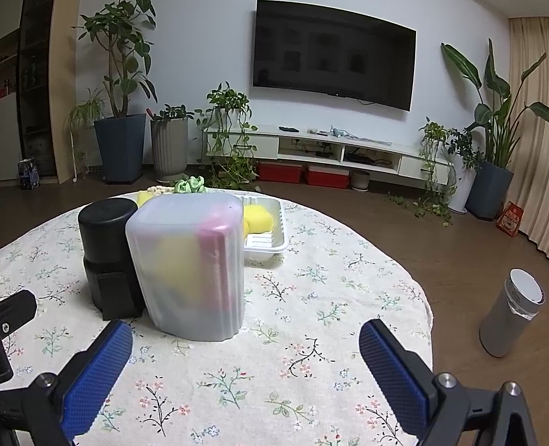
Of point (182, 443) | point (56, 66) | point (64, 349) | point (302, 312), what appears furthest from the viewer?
point (56, 66)

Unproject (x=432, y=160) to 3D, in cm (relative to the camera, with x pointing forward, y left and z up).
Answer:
(196.5, -129.6, 52.8)

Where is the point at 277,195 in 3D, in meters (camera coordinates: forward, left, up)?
(1.916, -0.022, 0.189)

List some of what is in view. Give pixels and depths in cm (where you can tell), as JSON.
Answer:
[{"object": "white tray", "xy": [266, 241]}, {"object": "black cylindrical container", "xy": [108, 250], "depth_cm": 23.8}, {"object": "grey trash can", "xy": [511, 313]}, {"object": "green scrunchie", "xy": [189, 186]}, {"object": "frosted translucent container", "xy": [192, 266], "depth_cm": 22.0}]

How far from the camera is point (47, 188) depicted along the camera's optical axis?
181.6cm

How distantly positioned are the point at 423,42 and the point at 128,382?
282.4cm

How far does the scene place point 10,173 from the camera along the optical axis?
184.5cm

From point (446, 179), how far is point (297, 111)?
1.374m

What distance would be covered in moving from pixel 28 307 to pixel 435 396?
19.3cm

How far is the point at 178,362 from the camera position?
0.224m

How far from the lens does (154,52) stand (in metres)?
1.822

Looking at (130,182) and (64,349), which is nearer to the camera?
(64,349)

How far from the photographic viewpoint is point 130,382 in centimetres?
19.2

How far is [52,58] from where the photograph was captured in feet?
4.806

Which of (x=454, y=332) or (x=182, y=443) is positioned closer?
(x=182, y=443)

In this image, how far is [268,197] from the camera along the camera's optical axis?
53.9 centimetres

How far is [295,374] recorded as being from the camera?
22.9cm

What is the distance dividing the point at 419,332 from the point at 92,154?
2658mm
